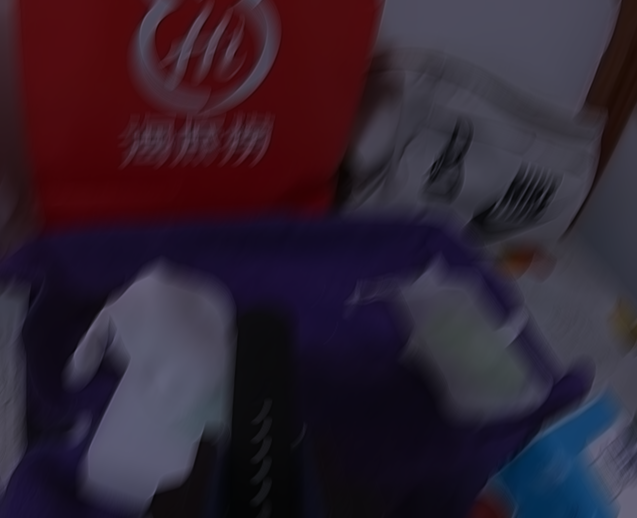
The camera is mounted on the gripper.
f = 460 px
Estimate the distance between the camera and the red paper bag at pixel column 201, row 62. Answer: 252 millimetres.
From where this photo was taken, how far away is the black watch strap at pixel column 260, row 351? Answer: 138 millimetres.
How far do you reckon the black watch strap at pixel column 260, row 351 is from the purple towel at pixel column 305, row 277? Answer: 195 millimetres.
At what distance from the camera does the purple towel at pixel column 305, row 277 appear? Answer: 333 millimetres.
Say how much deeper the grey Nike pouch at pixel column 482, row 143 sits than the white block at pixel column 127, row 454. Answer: 219 millimetres.
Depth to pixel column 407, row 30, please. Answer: 430 millimetres.
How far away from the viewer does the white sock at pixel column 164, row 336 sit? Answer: 186 millimetres.
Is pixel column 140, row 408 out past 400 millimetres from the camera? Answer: No.
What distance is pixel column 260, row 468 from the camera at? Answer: 113 millimetres.
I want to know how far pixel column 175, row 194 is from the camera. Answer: 303 millimetres.
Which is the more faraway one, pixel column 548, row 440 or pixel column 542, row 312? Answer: Pixel column 542, row 312.
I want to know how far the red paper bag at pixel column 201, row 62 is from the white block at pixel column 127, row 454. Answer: 220 millimetres.
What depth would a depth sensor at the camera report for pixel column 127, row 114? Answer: 255 millimetres.
